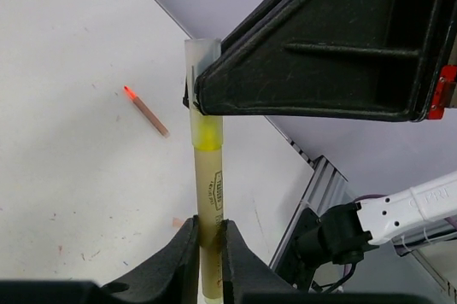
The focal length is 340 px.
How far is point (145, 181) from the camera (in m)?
0.494
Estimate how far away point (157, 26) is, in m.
0.671
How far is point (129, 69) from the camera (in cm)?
57.3
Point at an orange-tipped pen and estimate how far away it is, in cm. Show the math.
Position in the image: (133, 96)
Opposite edges: (124, 86), (168, 136)
Size in the image = √((168 - 124)² + (136 - 86)²) = 67 px
True size ≈ 10.8 cm
Distance = focal length · true size / size in the image = 340 · 10.8 / 67 = 54.8 cm
